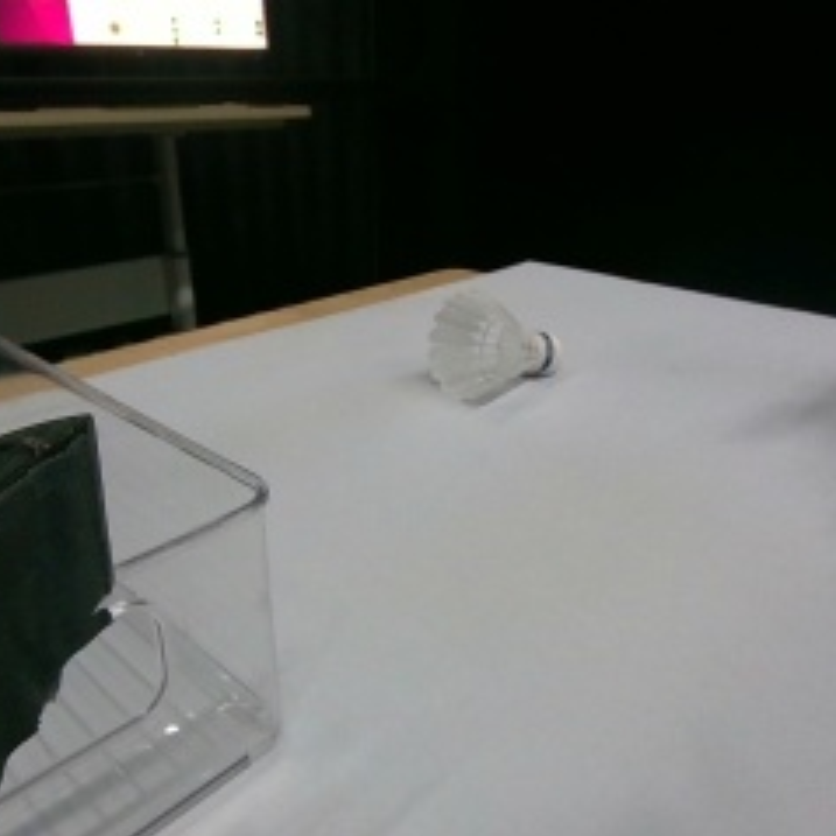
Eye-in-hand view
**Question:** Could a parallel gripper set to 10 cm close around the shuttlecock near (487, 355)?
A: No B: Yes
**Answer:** B: Yes

